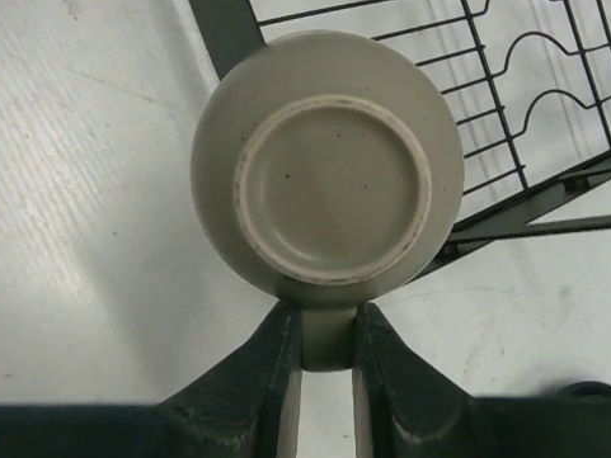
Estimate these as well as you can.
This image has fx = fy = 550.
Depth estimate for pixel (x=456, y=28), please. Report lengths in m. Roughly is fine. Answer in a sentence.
The distance from the camera to pixel (x=456, y=28) is 0.32 m.
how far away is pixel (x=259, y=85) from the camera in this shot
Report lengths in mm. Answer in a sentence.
From the lens, pixel (x=259, y=85) is about 111 mm away.
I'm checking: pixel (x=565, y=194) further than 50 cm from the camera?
nope
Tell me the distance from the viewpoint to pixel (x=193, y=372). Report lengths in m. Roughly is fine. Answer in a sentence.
Pixel (x=193, y=372) appears at a camera distance of 0.24 m.
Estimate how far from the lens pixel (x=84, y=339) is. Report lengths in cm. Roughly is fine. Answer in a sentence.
The distance between the lens and pixel (x=84, y=339) is 22 cm.
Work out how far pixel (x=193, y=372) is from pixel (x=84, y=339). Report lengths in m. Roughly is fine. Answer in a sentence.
Measured point to point, pixel (x=193, y=372) and pixel (x=84, y=339) are 0.05 m apart.
